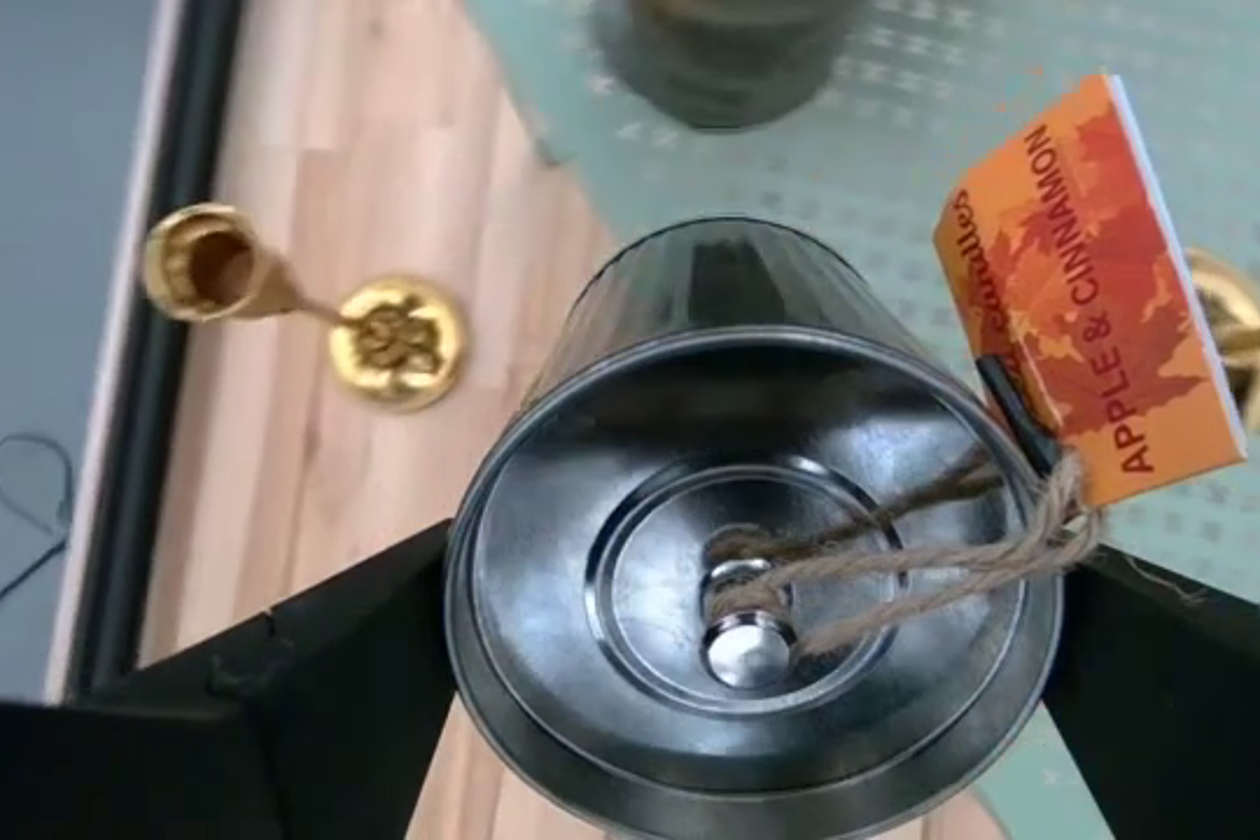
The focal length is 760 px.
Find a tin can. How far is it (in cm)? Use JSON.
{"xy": [745, 407], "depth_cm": 8.7}
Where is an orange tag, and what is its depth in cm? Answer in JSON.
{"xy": [1060, 255], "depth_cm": 9.0}
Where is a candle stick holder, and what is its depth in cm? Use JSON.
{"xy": [215, 276], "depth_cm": 22.0}
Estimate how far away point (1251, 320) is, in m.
0.22
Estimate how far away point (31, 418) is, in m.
1.20
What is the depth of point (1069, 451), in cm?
8.9
